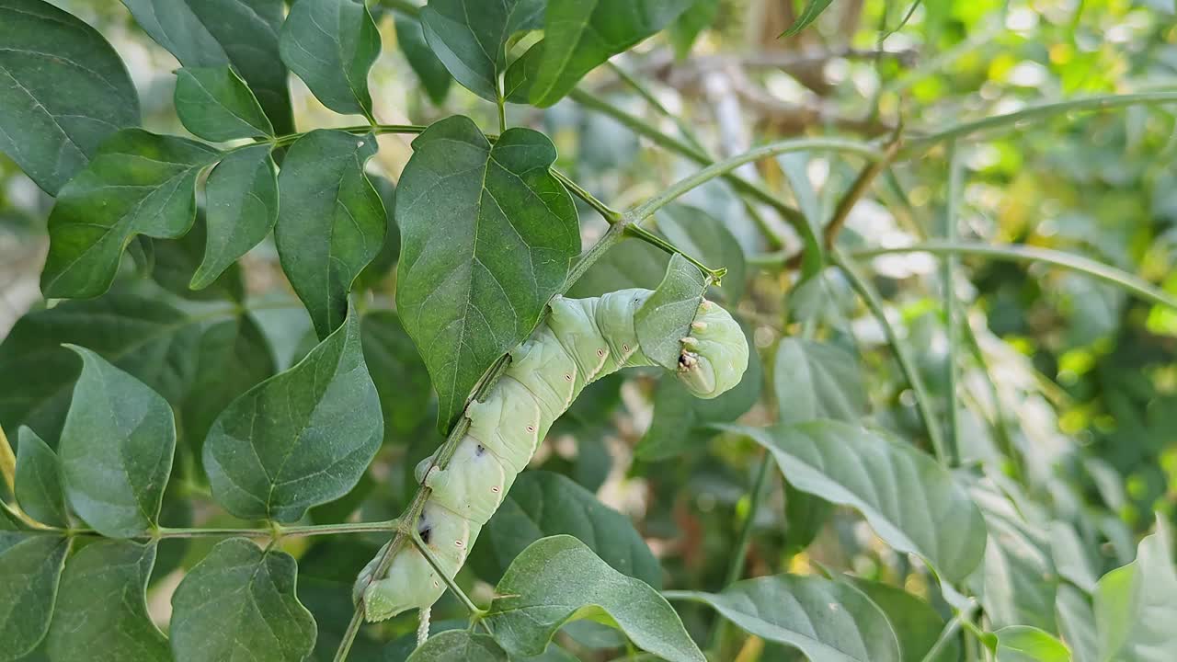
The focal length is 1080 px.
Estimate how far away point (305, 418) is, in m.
0.191
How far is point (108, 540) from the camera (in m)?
0.192
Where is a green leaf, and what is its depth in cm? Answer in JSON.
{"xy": [477, 250], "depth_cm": 19.2}
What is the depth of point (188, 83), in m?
0.195
